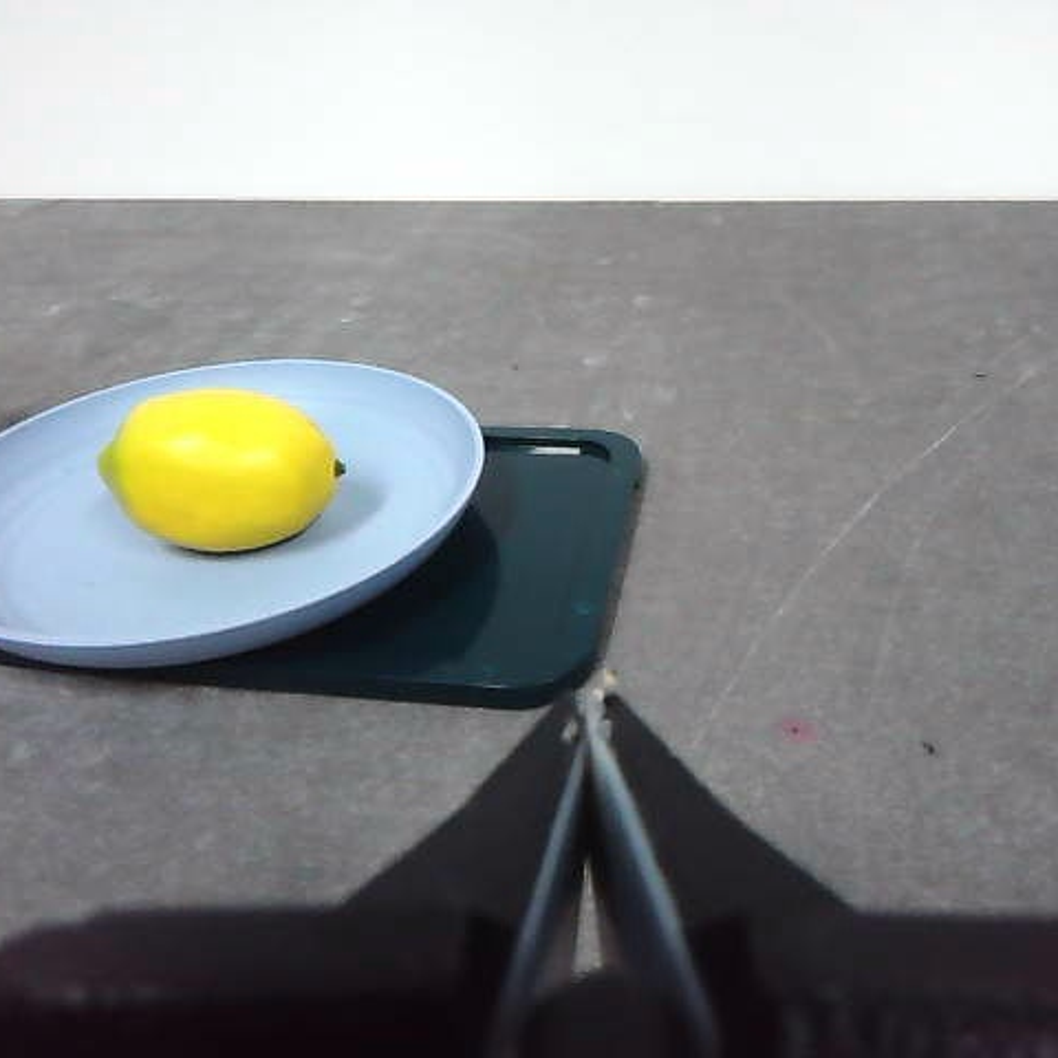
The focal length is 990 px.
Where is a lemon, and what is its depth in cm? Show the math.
Location: (210, 468)
Edge pixels: (220, 389), (220, 552)
Size in pixels = 552 - 389 = 163 px
Real size ≈ 5.7 cm
Depth = focal length × real size / size in pixels = 990 × 5.7 / 163 = 34.6 cm
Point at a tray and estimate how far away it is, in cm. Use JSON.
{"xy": [499, 622], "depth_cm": 33.0}
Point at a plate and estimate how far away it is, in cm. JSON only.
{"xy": [20, 549], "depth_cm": 35.8}
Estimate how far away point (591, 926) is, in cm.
24.1
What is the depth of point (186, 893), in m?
0.254
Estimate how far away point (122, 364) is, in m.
0.521
